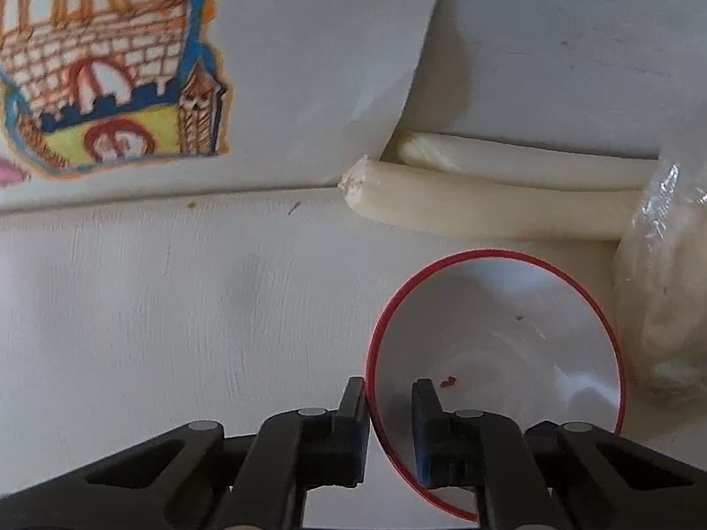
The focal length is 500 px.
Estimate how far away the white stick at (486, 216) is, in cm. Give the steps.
True span: about 2.3 cm
Opposite edges: (484, 238), (491, 181)
Span in the image = sqrt((491 - 484)^2 + (238 - 181)^2) = 57 px
Depth = focal length * true span / span in the image = 500 * 2.3 / 57 = 20.2 cm
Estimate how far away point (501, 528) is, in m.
0.059
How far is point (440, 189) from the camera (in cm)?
18.6
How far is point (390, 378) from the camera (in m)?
0.159
